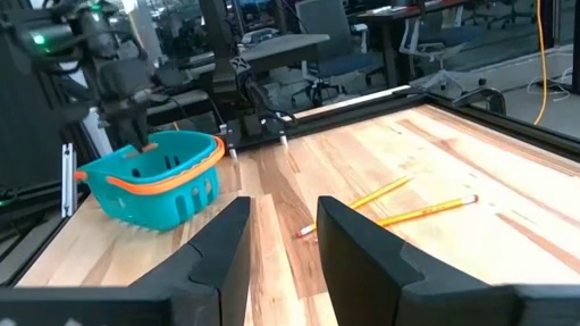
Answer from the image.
you're the gripper. is the pencil seen at [388, 187] less than 50 cm from your fingertips?
yep
left or right to line up w/ the teal basket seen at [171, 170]?
left
Along the approach direction, how far is the teal basket past the fingertips (centimeters)? Just the number.
33.3
